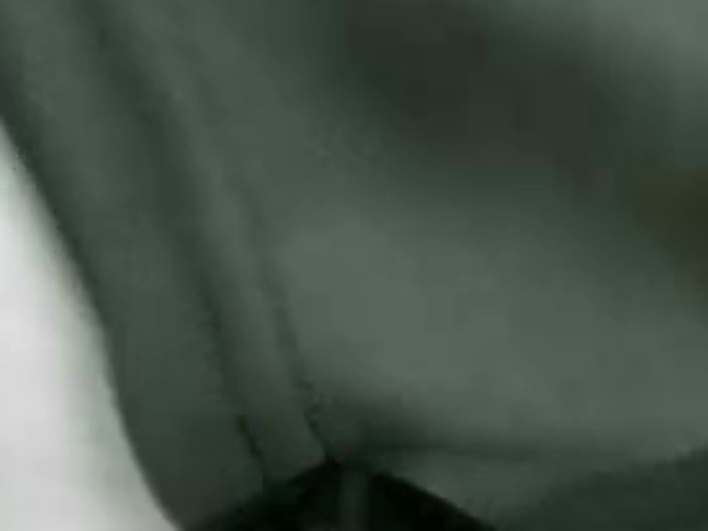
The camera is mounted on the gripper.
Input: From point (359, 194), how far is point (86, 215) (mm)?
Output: 28 mm
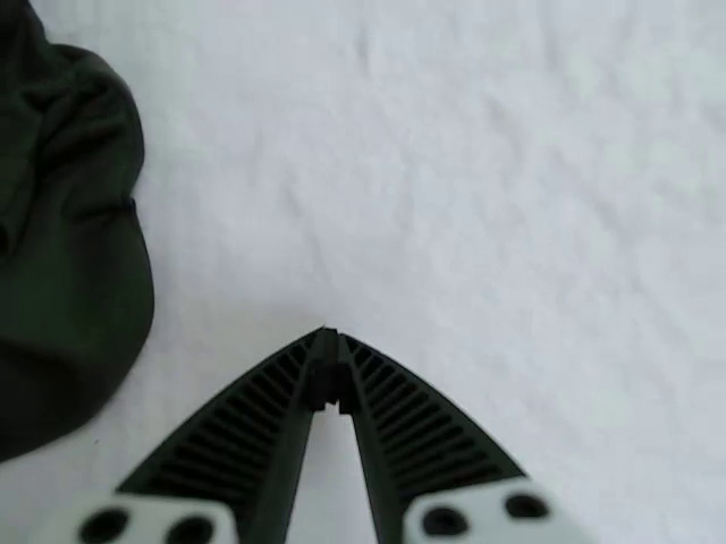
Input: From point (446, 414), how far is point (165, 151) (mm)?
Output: 104 mm
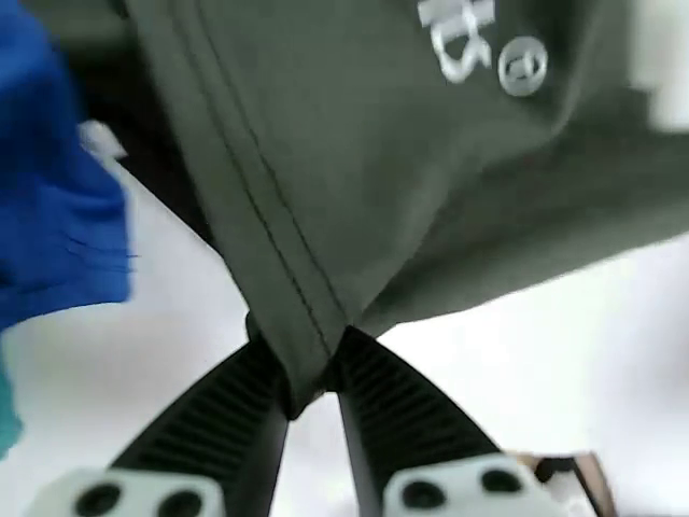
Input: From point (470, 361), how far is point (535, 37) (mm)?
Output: 127 mm
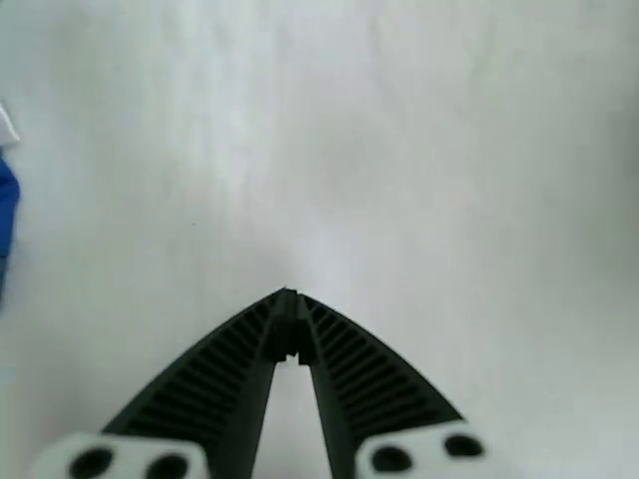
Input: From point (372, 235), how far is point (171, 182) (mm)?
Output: 66 mm
